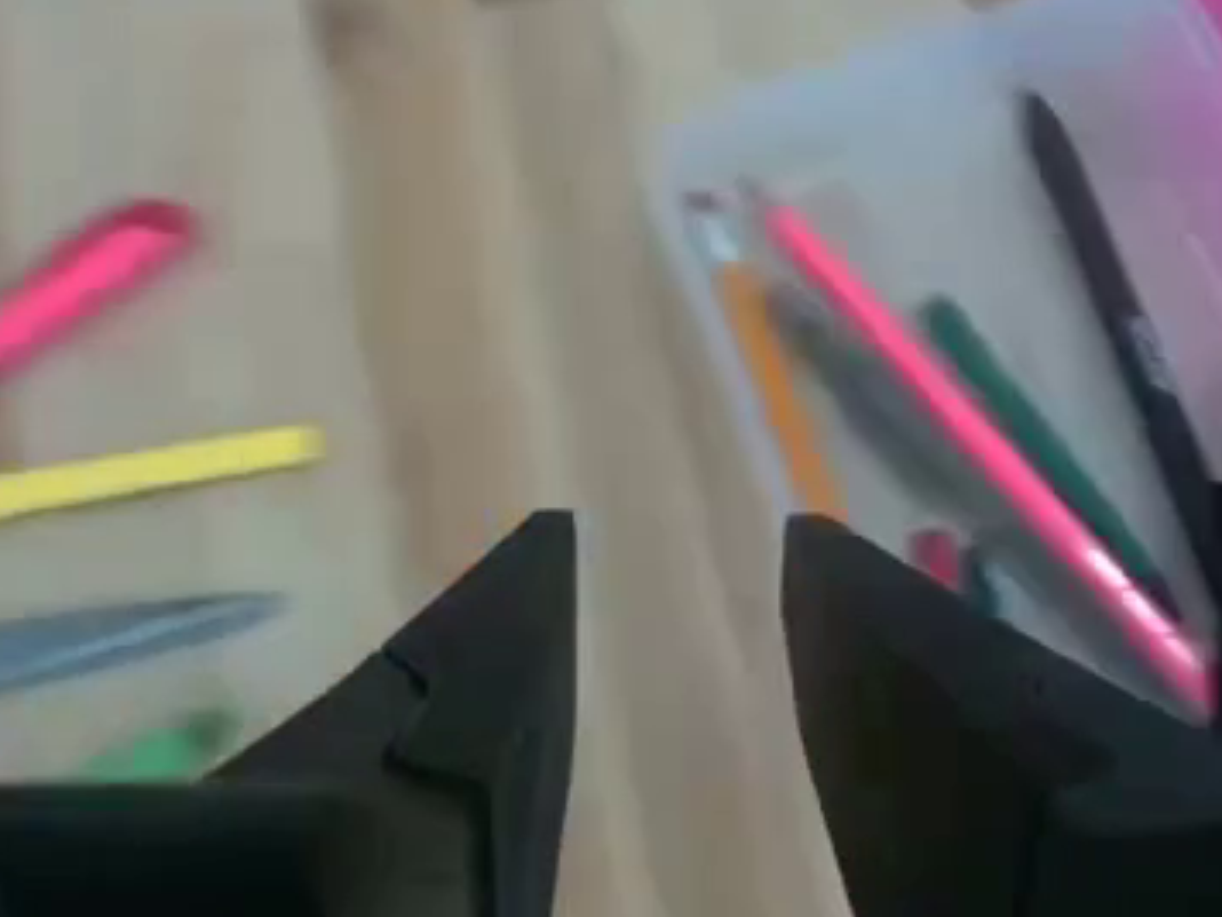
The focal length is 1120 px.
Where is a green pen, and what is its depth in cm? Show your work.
Location: (952, 334)
Endpoints: (928, 303), (1179, 616)
Span in the image = √((1179 - 928)² + (616 - 303)²) = 401 px
Actual span ≈ 8.9 cm
Distance from the camera = focal length · actual span / span in the image = 1120 · 8.9 / 401 = 24.9 cm
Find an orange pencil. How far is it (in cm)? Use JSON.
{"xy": [736, 286], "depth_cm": 27.9}
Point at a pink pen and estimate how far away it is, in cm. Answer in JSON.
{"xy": [135, 238], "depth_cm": 27.9}
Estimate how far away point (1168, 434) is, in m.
0.255
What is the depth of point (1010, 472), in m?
0.251
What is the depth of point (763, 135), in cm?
29.1
